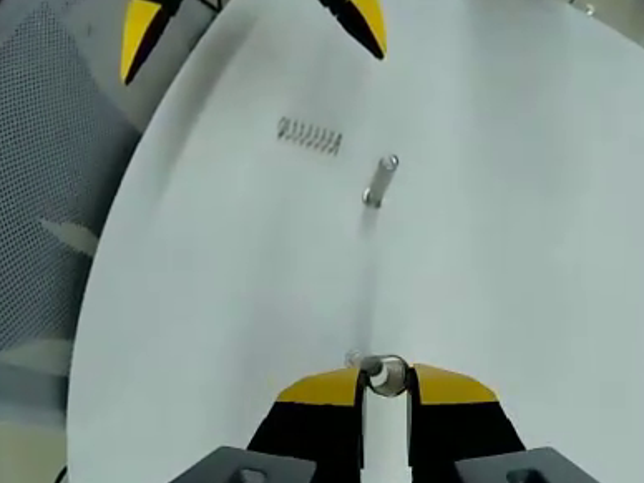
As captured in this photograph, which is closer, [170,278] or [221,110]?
[170,278]

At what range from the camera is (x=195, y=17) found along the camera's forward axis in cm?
30.7

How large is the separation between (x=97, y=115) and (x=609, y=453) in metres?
0.56

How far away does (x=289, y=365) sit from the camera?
0.23 meters

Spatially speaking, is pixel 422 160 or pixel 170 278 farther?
pixel 422 160

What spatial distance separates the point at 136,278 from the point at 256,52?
232 millimetres

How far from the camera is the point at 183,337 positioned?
8.91 inches

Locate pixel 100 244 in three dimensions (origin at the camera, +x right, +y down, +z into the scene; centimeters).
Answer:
(-17.9, 0.6, 24.2)

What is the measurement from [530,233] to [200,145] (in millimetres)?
287

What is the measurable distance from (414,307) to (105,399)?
243 mm

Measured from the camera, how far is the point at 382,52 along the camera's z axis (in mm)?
201

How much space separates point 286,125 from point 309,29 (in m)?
0.13

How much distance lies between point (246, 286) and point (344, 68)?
0.704 feet

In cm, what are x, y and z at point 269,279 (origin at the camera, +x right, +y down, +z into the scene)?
(-3.7, 2.6, 24.2)

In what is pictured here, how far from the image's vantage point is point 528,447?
8.11 inches

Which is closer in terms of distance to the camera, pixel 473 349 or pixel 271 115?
pixel 473 349

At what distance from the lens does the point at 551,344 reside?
0.761ft

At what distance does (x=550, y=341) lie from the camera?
233mm

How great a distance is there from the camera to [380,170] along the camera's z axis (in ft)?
0.71

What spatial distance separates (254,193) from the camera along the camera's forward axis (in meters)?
0.26

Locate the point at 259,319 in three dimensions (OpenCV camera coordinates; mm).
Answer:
(-43, 53, 233)
